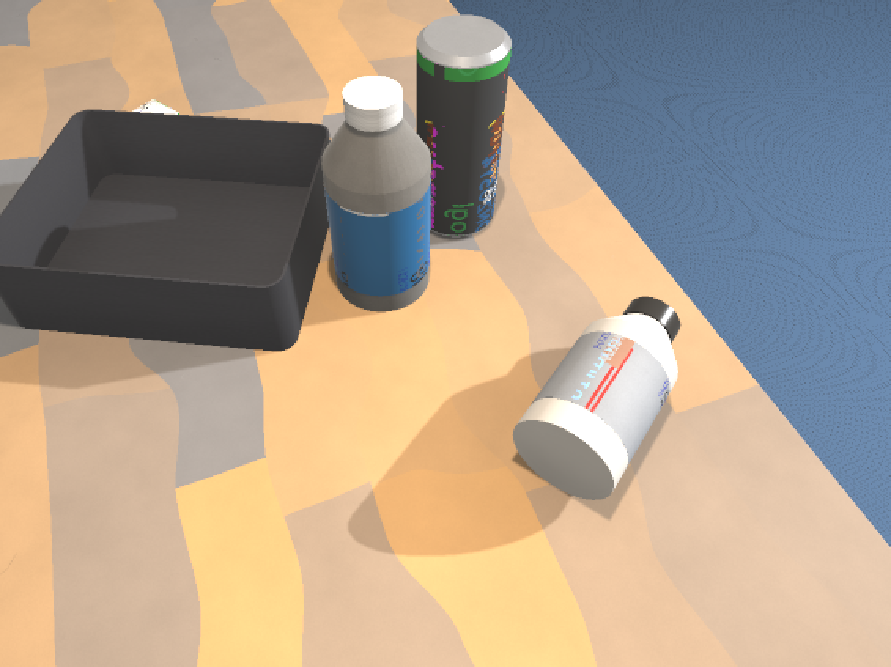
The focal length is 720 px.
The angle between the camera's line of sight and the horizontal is 52 deg.
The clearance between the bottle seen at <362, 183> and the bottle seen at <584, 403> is 0.101 metres.
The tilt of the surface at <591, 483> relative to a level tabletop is 90 deg.
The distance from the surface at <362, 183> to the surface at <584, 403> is 0.154 metres.
